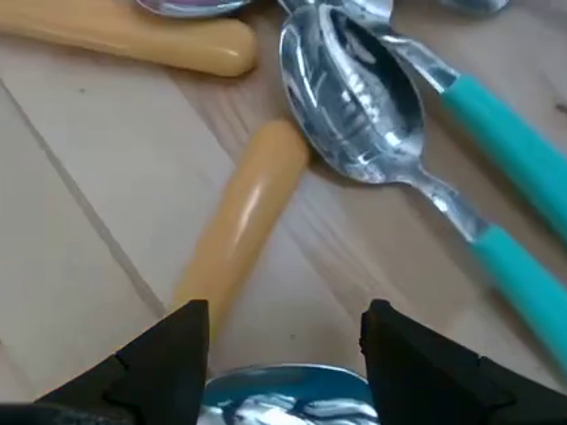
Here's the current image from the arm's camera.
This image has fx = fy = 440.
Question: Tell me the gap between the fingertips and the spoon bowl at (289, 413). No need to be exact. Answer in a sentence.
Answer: The fingertips are 2 cm from the spoon bowl at (289, 413).

